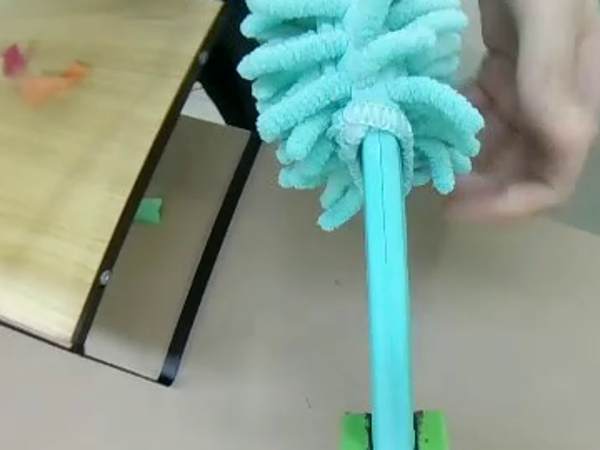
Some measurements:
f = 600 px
What's the camera-distance offset of pixel (162, 299) beyond pixel (384, 162)? Reply in plain English.
It's 29.3 centimetres farther away.
What's the camera-distance offset of pixel (522, 410) beyond pixel (60, 97)? Reply in plain English.
It's 8.0 centimetres farther away.
What's the camera-distance offset of pixel (505, 327) beyond pixel (95, 122)? Reply in plain English.
It's 10.8 centimetres farther away.
how far is pixel (505, 327) from pixel (95, 122) in real life
Reply in plain English.
Around 30.6 centimetres.
How far are pixel (522, 410) and pixel (57, 134) from each other? Reply in plain English.
~35.1 centimetres
How far back from the lens is pixel (57, 134)? Reply in plain English.
30.4 centimetres.
Distance of pixel (60, 97) relative to pixel (384, 162)? Reply in plain English.
23.4 centimetres or so.
